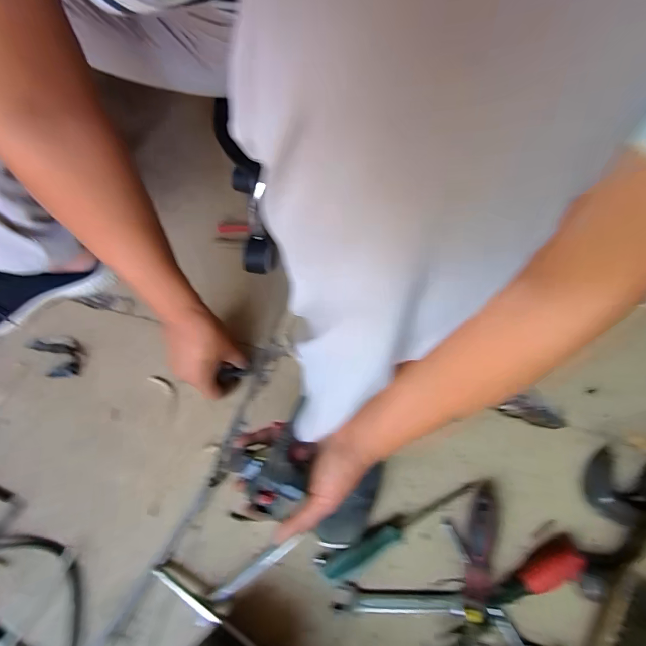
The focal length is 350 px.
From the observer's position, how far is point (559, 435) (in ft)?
1.46

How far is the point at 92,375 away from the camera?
503 mm

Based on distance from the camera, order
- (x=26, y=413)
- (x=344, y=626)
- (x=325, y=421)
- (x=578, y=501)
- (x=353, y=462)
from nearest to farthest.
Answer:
(x=325, y=421) < (x=353, y=462) < (x=344, y=626) < (x=578, y=501) < (x=26, y=413)

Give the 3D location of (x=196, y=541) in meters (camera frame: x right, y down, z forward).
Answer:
(-0.143, 0.247, 0.401)

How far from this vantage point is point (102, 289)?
55.2 centimetres

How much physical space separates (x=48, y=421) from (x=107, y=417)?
7.7 cm

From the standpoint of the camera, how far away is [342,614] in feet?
1.18

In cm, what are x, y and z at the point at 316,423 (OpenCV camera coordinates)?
(-0.6, 8.6, 30.2)

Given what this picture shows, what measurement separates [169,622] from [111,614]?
59 millimetres

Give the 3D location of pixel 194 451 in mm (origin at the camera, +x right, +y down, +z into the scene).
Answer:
(-161, 161, 443)

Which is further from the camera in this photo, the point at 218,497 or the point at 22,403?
the point at 22,403

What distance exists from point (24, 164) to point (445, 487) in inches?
19.55

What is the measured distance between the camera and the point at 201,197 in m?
0.75

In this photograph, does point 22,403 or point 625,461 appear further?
point 22,403

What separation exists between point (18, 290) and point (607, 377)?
83.1 centimetres

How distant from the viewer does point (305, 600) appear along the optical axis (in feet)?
1.23

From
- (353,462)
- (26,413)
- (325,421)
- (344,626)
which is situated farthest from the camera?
(26,413)

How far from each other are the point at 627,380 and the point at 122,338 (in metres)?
0.70

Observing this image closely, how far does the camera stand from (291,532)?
31.7cm

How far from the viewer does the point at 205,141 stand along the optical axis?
73.3 centimetres

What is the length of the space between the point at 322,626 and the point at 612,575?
28.7cm

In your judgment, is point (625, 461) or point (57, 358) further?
point (57, 358)

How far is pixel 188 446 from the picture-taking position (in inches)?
17.58
